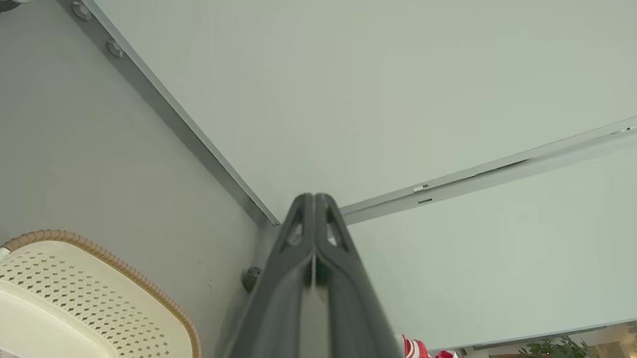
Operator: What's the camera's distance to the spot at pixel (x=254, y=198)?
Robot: Somewhere near 87.2 cm.
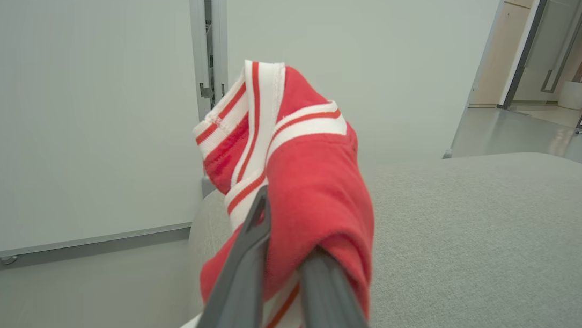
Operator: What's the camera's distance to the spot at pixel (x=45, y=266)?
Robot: Somewhere near 65.0 cm.
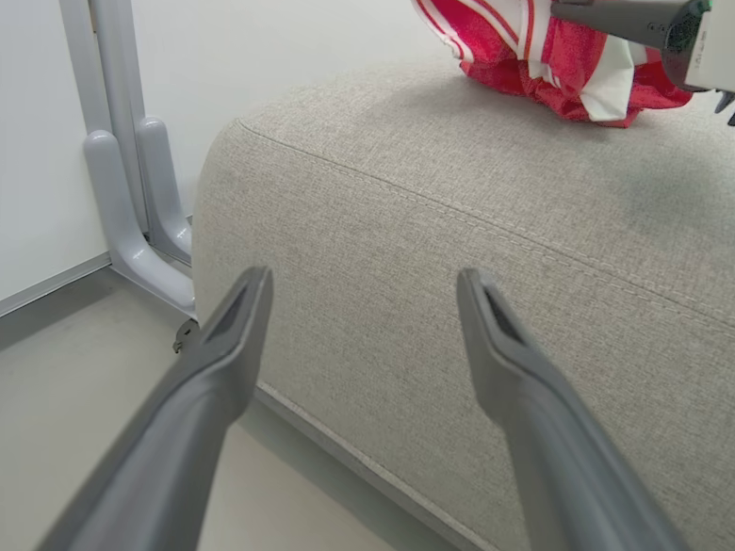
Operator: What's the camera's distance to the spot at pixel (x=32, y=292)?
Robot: Somewhere near 51.5 cm.
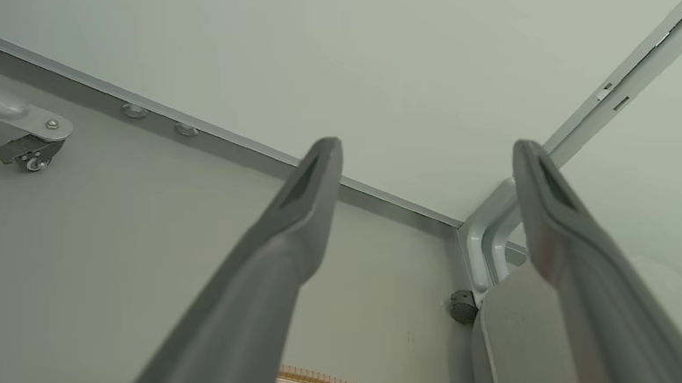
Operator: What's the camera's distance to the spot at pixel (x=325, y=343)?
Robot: Somewhere near 67.8 cm.
